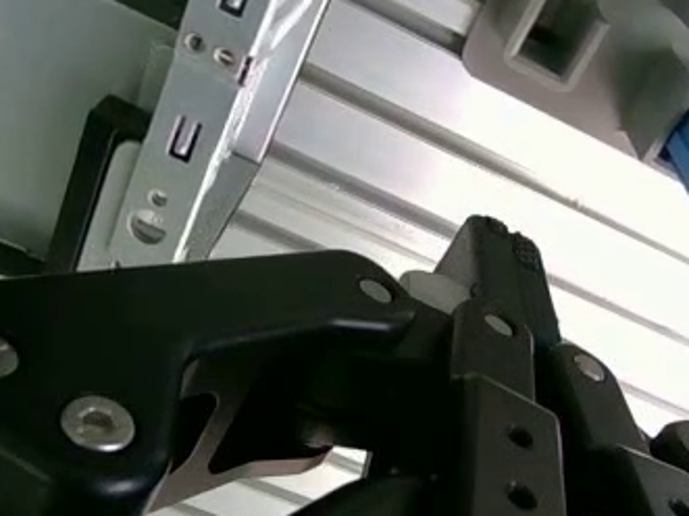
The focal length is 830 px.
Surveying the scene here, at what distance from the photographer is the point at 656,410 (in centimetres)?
42.8

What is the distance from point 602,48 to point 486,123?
0.059m

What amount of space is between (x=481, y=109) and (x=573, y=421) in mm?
273

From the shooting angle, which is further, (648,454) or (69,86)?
(69,86)

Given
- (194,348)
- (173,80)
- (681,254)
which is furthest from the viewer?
(681,254)

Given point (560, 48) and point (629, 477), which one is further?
point (560, 48)

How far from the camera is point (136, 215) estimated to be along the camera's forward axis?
21.5 centimetres

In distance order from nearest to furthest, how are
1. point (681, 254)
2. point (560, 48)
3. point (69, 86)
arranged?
point (69, 86)
point (560, 48)
point (681, 254)

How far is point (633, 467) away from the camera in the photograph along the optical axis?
0.094 m

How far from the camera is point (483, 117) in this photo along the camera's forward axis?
1.203ft

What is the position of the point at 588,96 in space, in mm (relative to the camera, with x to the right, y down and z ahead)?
(105, -69, 350)

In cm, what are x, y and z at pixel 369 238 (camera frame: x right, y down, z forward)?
(1.3, -0.9, 40.2)

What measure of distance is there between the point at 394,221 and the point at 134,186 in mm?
201

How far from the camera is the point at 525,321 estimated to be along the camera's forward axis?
0.413 ft

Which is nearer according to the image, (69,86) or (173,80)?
(173,80)

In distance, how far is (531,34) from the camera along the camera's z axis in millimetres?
323

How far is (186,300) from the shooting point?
3.81 inches

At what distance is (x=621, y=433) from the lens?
0.352 ft

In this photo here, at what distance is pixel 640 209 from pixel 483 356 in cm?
29.6

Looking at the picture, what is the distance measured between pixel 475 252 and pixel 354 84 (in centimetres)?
23.5

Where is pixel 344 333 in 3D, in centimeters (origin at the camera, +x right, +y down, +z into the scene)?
(0.0, 1.0, 10.6)

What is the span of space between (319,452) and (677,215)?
0.311 metres

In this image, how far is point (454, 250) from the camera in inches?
6.20
